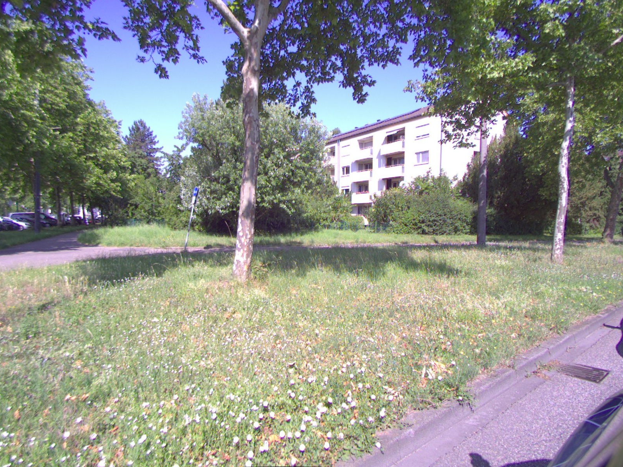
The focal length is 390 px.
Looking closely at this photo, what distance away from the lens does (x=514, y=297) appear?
661 cm

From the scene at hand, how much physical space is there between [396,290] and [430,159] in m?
37.2

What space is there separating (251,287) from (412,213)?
2595 cm

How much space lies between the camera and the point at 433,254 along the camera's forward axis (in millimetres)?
14507

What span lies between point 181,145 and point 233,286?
82.5 ft

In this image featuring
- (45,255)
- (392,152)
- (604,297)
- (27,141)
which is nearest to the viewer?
(604,297)

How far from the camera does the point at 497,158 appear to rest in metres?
37.5

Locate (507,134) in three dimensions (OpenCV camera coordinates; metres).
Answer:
(19.03, -9.28, 39.04)

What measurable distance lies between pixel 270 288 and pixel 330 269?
3.76m

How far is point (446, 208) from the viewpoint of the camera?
3225 centimetres

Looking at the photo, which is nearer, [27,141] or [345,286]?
[345,286]

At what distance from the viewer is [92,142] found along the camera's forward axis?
32896 mm

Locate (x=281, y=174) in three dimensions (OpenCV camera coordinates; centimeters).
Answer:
(-181, -336, 2286)

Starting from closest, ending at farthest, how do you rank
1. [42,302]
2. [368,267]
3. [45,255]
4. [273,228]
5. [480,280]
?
[42,302], [480,280], [368,267], [45,255], [273,228]

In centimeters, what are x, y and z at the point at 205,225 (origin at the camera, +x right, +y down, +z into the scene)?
(-851, -62, 3054)

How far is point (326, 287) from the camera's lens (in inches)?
290

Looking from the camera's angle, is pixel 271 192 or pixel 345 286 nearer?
pixel 345 286

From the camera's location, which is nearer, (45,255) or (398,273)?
(398,273)

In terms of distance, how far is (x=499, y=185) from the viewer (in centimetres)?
3558

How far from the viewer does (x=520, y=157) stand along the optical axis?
125 feet

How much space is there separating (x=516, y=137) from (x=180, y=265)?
37602 mm

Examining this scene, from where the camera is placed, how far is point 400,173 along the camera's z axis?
44.5 m

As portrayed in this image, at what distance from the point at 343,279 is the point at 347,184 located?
46120mm
